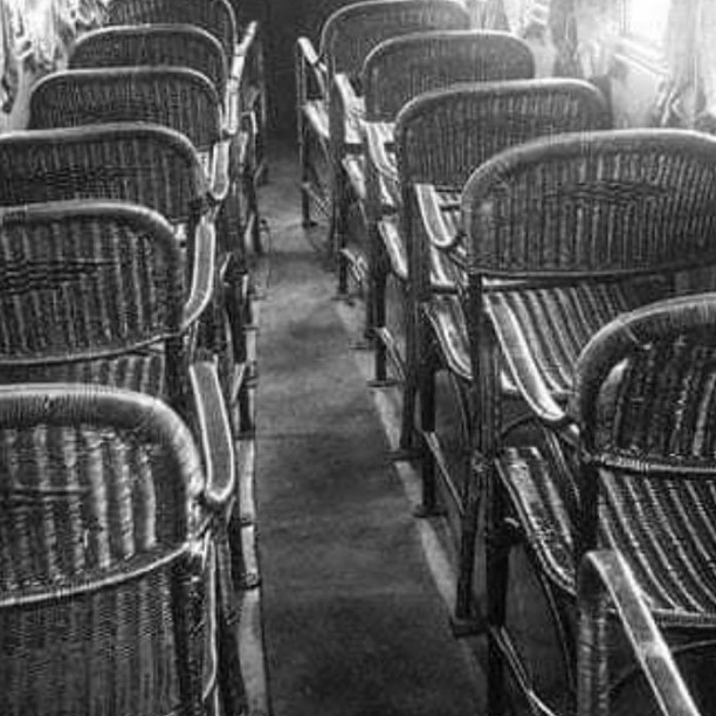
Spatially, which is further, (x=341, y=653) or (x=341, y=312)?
(x=341, y=312)

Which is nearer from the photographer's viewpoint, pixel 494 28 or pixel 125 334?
pixel 125 334

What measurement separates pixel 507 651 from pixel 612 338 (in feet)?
3.08

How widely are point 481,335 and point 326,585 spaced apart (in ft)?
2.80

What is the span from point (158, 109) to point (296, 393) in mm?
1006

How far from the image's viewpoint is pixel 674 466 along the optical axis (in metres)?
1.87

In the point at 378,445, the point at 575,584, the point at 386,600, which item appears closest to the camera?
the point at 575,584

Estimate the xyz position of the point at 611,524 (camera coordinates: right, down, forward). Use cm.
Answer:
(40, 26, 222)

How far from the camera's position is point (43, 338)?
2.57m

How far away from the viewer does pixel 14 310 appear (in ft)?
8.27

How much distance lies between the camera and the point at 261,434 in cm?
414

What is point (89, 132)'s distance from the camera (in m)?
3.07

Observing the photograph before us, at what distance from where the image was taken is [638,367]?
1792 mm

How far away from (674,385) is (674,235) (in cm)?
89

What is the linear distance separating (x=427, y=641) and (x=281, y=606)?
14.0 inches

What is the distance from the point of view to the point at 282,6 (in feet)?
28.4

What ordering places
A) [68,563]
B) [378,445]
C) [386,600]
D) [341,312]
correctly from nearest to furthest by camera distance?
[68,563] → [386,600] → [378,445] → [341,312]

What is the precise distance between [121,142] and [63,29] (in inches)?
122

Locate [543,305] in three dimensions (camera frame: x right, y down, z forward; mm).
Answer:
(423, -119, 3196)

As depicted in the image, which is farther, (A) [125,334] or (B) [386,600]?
(B) [386,600]

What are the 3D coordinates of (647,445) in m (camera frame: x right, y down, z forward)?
(0.38, 0.11, 1.86)

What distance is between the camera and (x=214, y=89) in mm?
4263

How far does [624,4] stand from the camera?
463 centimetres
